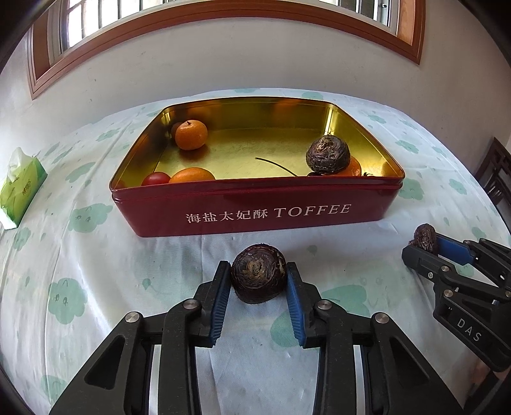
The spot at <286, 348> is 0.0 centimetres above the table.
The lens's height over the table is 12.4 centimetres.
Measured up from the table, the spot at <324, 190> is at 4.0 centimetres.
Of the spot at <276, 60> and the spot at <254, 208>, the spot at <254, 208> is lower.
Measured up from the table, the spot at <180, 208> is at 3.0 centimetres.
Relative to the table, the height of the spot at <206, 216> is 2.1 centimetres.
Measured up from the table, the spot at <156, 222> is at 1.7 centimetres.
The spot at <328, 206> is 2.4 centimetres above the table.
